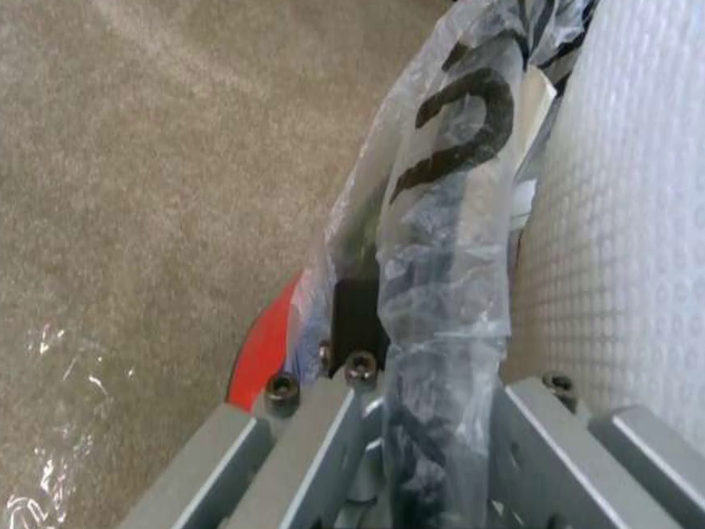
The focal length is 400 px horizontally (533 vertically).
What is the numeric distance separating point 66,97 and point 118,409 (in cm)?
27.0

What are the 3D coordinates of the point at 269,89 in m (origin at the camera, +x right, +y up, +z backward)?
(-0.114, 0.179, -0.542)

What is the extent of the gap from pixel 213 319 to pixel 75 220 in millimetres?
152

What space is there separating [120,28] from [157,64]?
2.24 inches

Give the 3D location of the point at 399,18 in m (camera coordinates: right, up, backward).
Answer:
(0.084, 0.333, -0.713)

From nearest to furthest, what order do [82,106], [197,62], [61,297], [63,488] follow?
[63,488]
[61,297]
[82,106]
[197,62]

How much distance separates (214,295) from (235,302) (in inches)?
0.90

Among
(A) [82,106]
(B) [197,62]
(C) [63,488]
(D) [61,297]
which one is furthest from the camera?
(B) [197,62]

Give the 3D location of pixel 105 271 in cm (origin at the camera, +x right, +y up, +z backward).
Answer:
(-24.0, -0.5, -38.4)

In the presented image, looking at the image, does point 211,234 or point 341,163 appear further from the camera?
point 341,163

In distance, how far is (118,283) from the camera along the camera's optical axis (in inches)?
15.13

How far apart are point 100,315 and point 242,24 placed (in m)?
0.36

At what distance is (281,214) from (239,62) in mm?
186

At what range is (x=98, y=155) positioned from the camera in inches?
16.62

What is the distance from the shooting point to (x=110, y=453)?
1.097 feet

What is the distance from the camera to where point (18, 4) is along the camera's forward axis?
0.45 metres

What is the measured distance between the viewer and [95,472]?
0.33 m

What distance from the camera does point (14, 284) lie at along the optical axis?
0.35 m

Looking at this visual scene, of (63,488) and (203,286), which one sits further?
(203,286)

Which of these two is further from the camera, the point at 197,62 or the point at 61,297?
the point at 197,62

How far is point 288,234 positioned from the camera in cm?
47.4

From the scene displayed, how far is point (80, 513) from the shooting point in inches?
12.34

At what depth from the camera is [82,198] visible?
1.313 feet
